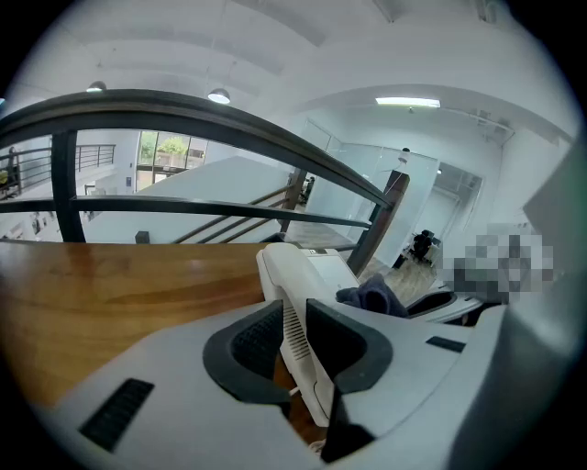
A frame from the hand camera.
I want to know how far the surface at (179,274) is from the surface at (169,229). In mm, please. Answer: Around 2076 millimetres
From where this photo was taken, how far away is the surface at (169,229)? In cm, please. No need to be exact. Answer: Around 152 centimetres
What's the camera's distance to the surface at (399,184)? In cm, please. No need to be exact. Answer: Around 104 centimetres
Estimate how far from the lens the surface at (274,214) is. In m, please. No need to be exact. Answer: Around 0.43 metres
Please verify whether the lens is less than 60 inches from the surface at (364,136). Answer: No
